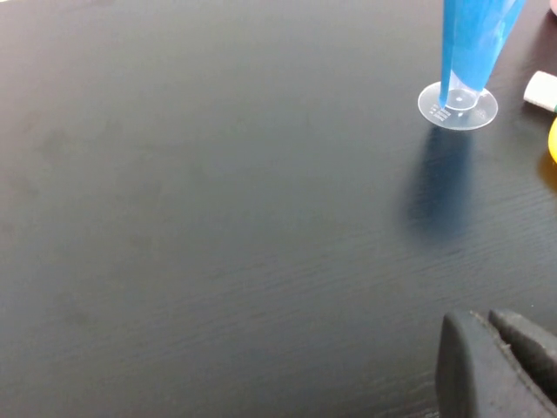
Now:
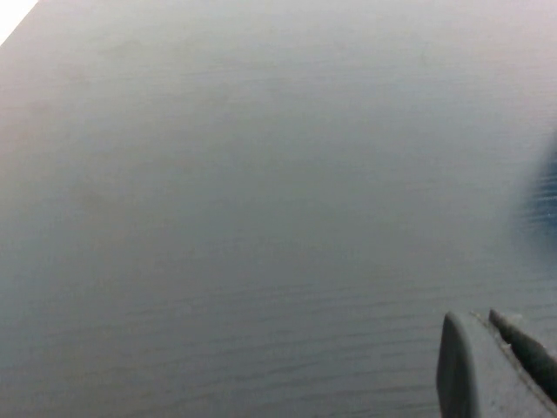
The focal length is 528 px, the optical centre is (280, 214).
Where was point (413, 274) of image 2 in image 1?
[318, 349]
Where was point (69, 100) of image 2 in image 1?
[19, 214]
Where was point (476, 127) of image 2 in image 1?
[352, 198]
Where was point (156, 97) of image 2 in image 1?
[94, 199]
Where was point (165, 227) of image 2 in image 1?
[137, 339]
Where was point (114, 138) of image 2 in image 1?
[71, 253]
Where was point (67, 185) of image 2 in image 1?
[47, 310]
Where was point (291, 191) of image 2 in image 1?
[225, 286]
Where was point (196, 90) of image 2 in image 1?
[127, 185]
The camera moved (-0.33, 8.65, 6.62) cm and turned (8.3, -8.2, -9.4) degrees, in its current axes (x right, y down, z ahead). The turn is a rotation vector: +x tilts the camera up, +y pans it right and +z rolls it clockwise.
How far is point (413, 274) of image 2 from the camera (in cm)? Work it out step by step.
Same point in image 1: (318, 349)
Lens distortion: small
Corrected for the turn = (318, 349) rotated by (-8.3, 8.2, 9.4) degrees = (368, 449)
Parallax in y = 449 - 274 = 175 px
Pixels from centre = 449 - 214 = 235 px
Depth = (focal length * move down - pixels from centre * move ahead) / parallax = (528 * 8.65 - 235 * 6.62) / 175 = (4567.2 - 1555.7) / 175 = 3011.5 / 175 = 17.2 cm
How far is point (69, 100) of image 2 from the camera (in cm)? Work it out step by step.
Same point in image 1: (19, 214)
Lens distortion: small
Corrected for the turn = (19, 214) rotated by (-8.3, 8.2, 9.4) degrees = (103, 254)
Parallax in y = 254 - 100 = 154 px
Pixels from centre = 254 - 214 = 40 px
Depth = (focal length * move down - pixels from centre * move ahead) / parallax = (528 * 8.65 - 40 * 6.62) / 154 = (4567.2 - 264.8) / 154 = 4302.4 / 154 = 27.9 cm
